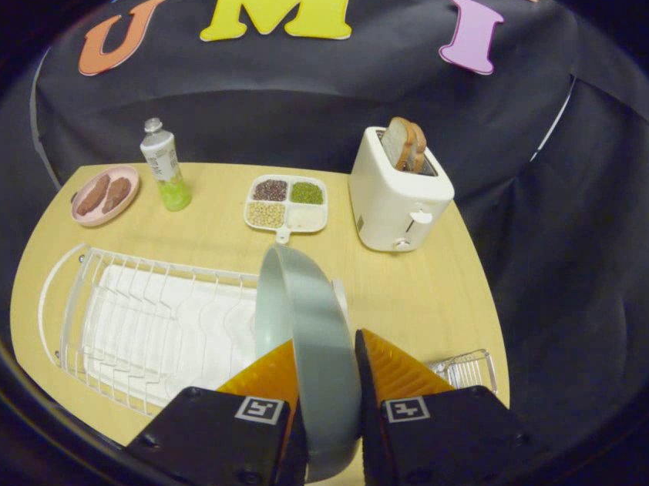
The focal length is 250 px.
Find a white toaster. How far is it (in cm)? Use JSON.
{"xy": [401, 199], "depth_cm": 35.7}
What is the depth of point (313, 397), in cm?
7.4
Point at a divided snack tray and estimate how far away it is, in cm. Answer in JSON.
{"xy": [304, 214], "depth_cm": 46.9}
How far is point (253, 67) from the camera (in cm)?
40.5
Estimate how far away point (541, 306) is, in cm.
57.0
